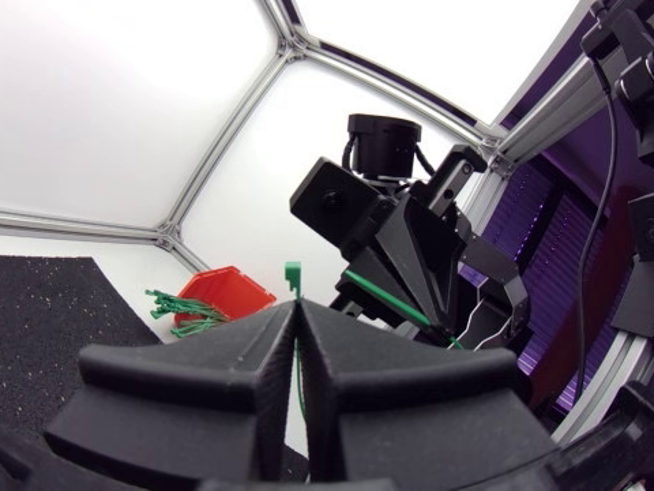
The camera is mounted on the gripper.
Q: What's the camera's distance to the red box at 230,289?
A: The camera is 732 mm from the red box at 230,289.
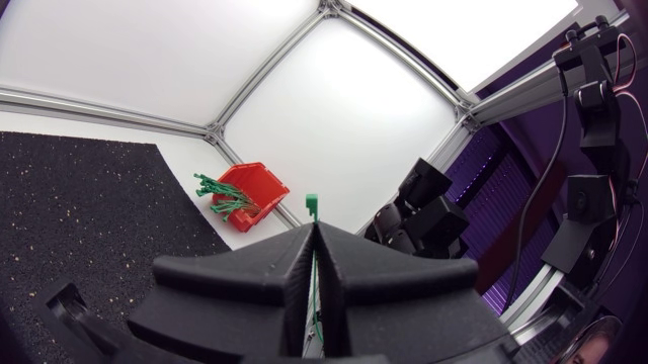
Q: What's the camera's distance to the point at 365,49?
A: The camera is 793 mm from the point at 365,49.
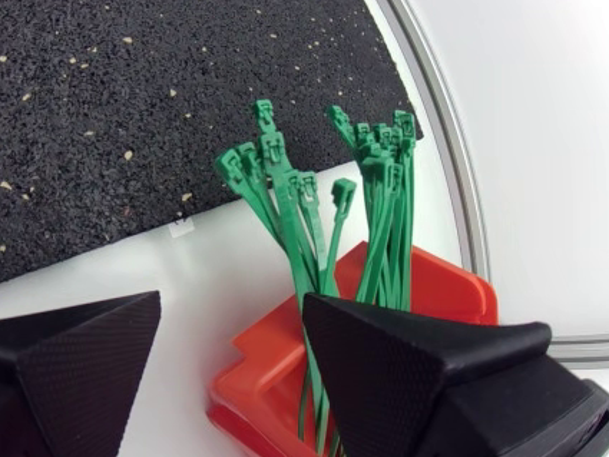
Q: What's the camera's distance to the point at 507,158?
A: The camera is 408 mm from the point at 507,158.
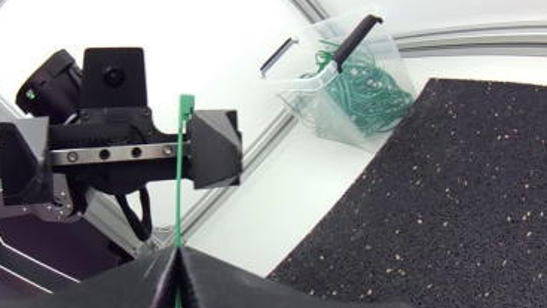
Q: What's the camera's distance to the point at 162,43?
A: The camera is 738 mm from the point at 162,43.
